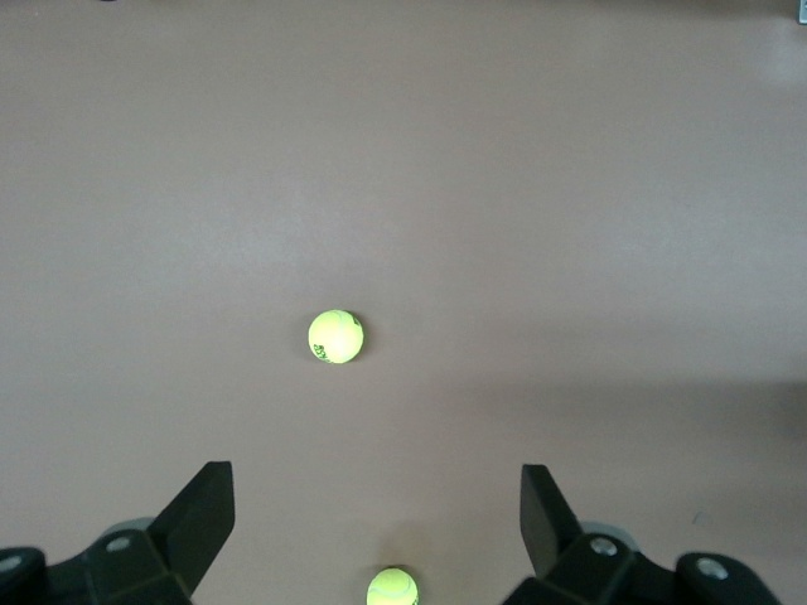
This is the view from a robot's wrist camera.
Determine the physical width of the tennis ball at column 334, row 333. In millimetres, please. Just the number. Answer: 64
